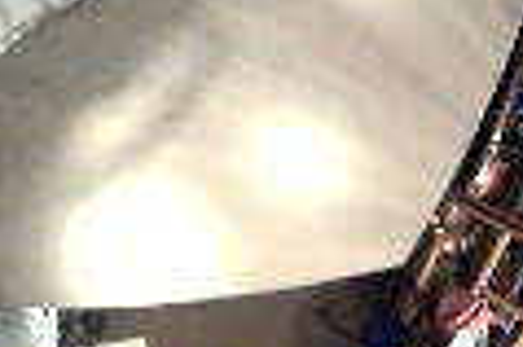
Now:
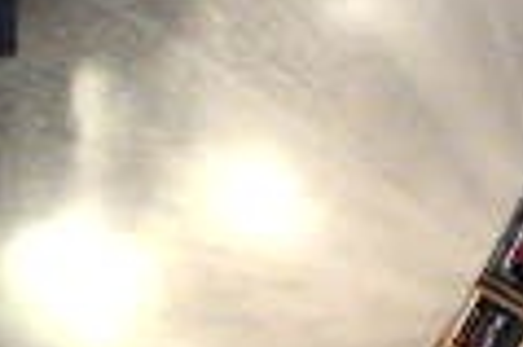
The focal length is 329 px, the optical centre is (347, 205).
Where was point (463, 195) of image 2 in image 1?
[411, 87]
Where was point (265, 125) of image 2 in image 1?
[250, 31]
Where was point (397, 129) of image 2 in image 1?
[335, 33]
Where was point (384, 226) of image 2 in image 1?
[339, 98]
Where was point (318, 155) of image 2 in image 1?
[282, 48]
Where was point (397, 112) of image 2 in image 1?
[333, 23]
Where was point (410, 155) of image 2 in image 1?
[350, 51]
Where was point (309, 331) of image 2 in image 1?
[295, 169]
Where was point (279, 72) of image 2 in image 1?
[254, 5]
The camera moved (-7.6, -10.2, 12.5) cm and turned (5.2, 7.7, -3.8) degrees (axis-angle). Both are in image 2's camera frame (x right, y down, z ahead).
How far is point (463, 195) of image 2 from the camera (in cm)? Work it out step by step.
Match in image 1: (411, 87)
Lens distortion: small
Without the rotation = (411, 87) rotated by (-5.2, -7.7, 3.8) degrees = (371, 124)
Disparity in x = 371 − 463 = -92 px
Pixels from centre = 371 − 347 = 24 px
Depth = (focal length × move right − pixels from centre × move ahead) ÷ disparity = (329 × (-7.6) − 24 × 12.5) ÷ (-92) = (-2500.4 − 300) ÷ (-92) = -2800.4 ÷ (-92) = 30.4 cm
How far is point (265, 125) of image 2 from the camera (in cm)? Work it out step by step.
Match in image 1: (250, 31)
Lens distortion: too large to triangulate
Depth by eye ≈ 14.3 cm
